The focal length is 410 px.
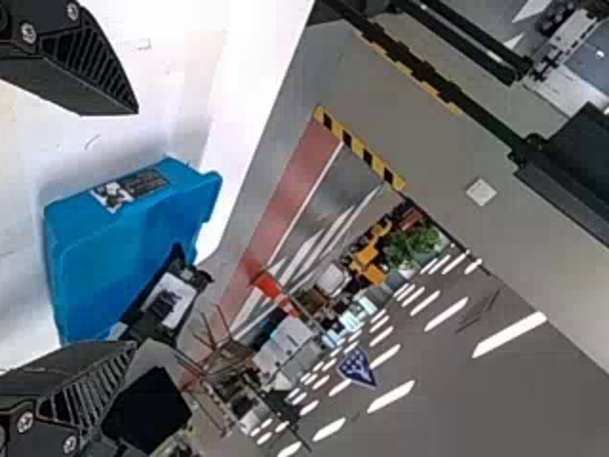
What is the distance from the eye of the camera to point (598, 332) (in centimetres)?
232.9

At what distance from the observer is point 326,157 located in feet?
12.701

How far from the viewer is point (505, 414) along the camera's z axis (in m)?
3.921

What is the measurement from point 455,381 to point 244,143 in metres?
5.198

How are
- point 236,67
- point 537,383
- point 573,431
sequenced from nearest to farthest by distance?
point 236,67
point 573,431
point 537,383

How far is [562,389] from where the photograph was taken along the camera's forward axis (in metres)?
3.590

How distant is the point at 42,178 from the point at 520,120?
2471mm

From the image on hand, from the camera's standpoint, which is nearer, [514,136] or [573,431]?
[514,136]

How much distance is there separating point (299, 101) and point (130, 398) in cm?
382.0

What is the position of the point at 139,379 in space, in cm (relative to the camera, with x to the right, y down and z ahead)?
(-189.4, 174.2, 462.8)

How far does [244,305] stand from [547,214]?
4.596 metres

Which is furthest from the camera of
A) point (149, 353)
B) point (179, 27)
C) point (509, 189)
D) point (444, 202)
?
point (149, 353)

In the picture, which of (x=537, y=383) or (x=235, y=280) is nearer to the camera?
(x=537, y=383)

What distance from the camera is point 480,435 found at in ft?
13.086

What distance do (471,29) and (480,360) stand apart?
157.72 inches

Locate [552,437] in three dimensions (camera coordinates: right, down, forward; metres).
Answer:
(1.910, 1.610, 3.251)

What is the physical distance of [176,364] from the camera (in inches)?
211.70

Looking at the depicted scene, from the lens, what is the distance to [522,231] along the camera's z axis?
7.694ft

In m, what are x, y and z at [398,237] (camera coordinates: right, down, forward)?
(2.524, 0.231, 11.272)

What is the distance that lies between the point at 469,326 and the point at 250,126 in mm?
6119

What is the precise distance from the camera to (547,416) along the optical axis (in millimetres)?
3478

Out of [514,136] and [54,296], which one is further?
[514,136]

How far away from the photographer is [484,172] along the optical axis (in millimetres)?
2335
